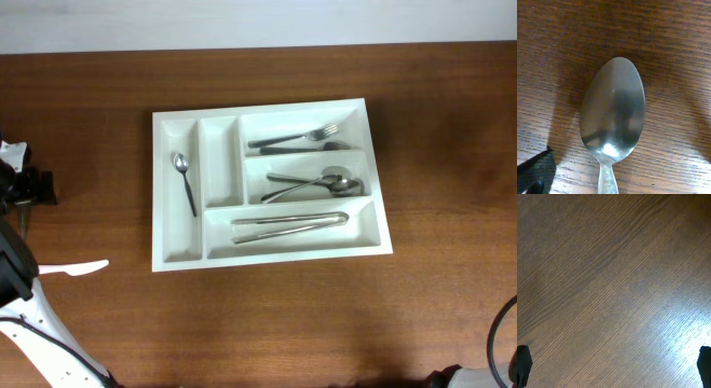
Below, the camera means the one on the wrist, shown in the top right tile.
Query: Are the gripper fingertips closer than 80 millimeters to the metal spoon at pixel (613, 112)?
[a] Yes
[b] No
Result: a
